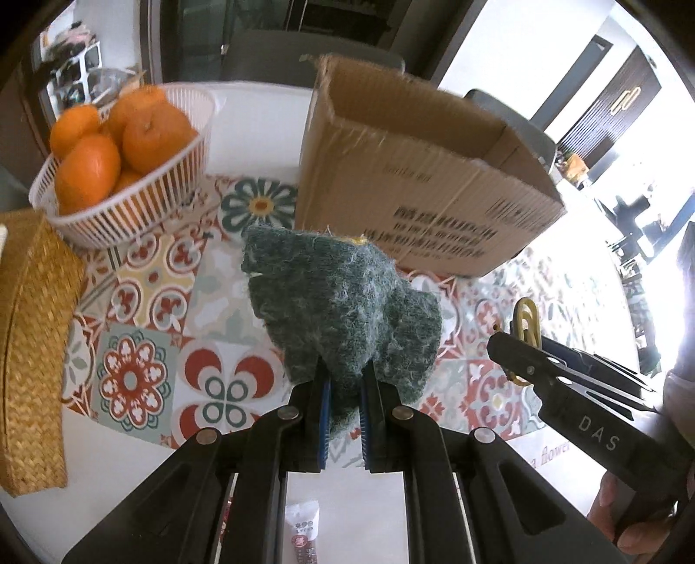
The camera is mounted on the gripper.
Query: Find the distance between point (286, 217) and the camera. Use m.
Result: 0.270 metres.
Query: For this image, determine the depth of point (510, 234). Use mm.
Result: 211 millimetres.
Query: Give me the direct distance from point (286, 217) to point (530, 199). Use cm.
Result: 23.5 centimetres.
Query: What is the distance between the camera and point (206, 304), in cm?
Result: 21.4 centimetres.
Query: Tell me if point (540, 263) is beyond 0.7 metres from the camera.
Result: No.
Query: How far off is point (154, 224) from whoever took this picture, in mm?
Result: 222 millimetres.
